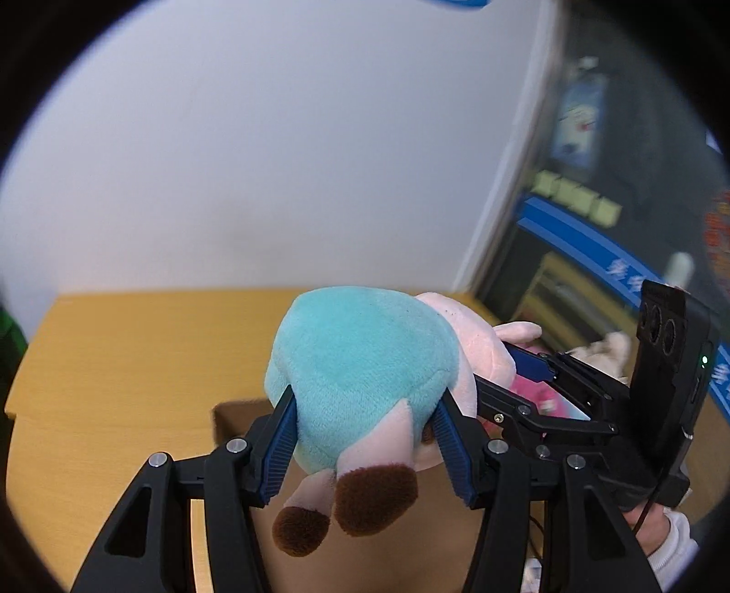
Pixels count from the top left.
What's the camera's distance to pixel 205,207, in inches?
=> I'd estimate 21.3 inches.
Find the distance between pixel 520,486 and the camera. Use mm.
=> Roughly 54 millimetres from the viewpoint.
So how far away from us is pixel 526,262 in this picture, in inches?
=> The depth is 33.6 inches.
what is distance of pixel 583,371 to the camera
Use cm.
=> It's about 14.5 centimetres away.
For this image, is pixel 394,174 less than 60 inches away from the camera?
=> yes
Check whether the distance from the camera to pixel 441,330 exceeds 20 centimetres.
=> no
